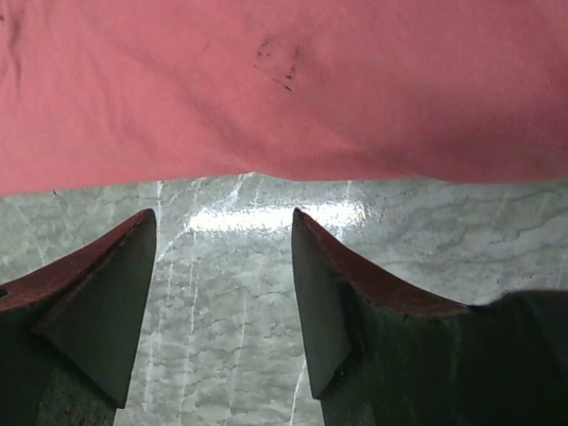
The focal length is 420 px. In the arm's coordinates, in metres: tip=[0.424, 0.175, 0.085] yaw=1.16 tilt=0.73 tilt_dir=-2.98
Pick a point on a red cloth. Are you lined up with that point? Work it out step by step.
Red cloth: at (71, 51)
Going straight down, the gripper lands at: (289, 171)
Error right in the image ≈ -0.138 m
Error up in the image ≈ 0.058 m
Image right, in the arm's axes = (cos(yaw), sin(yaw)) = (cos(1.16), sin(1.16)) = (0.399, 0.917)
Image up, in the arm's axes = (-sin(yaw), cos(yaw)) = (-0.917, 0.399)
Move = error right × image right + error up × image up = -0.138 × (0.399, 0.917) + 0.058 × (-0.917, 0.399) = (-0.108, -0.103) m
New position = tip + move = (0.424, 0.175) + (-0.108, -0.103) = (0.316, 0.072) m
Distance to move = √((-0.108)² + (-0.103)²) = 0.149 m
Lined up (within 0.02 m)? 0.149 ≥ 0.02, so no
